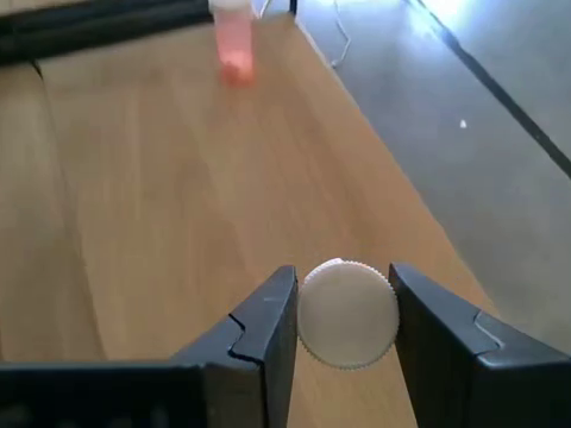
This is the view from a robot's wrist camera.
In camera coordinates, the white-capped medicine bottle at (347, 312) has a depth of 3.6 in.
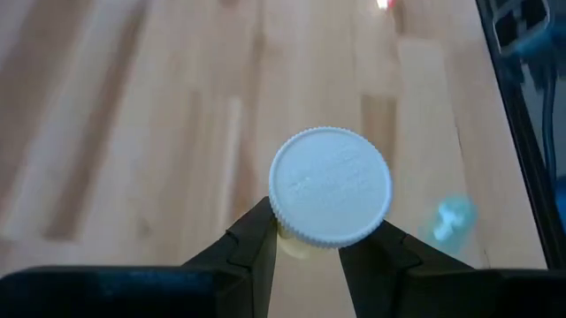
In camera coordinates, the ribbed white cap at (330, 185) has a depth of 2.7 in.
